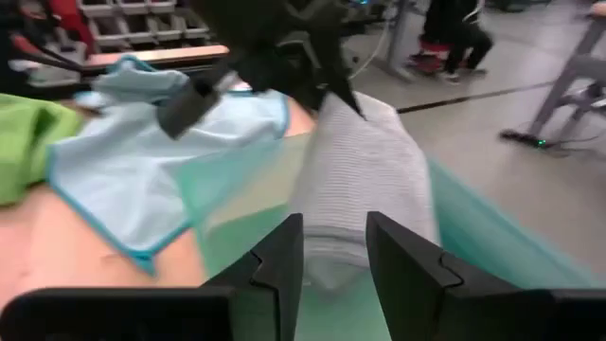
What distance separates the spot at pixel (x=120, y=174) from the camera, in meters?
It's about 0.296 meters away.
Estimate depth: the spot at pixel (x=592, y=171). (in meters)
That's 1.827 meters.
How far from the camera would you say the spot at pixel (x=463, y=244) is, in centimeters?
Somewhere near 23.2 centimeters.
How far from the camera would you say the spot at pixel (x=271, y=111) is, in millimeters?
Looks like 413 millimeters.
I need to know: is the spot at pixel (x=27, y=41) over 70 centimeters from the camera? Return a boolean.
false
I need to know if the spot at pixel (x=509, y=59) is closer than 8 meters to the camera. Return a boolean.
true
